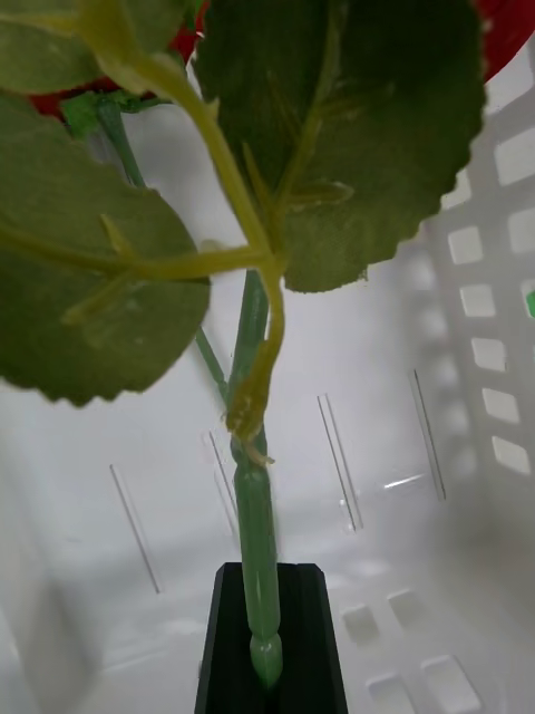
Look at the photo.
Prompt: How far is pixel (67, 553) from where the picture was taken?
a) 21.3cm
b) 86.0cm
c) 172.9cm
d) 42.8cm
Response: a

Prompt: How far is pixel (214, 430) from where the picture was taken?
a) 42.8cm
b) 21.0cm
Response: b

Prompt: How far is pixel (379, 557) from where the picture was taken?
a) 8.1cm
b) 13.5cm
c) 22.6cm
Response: c

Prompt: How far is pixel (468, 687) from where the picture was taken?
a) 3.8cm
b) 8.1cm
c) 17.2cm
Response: c

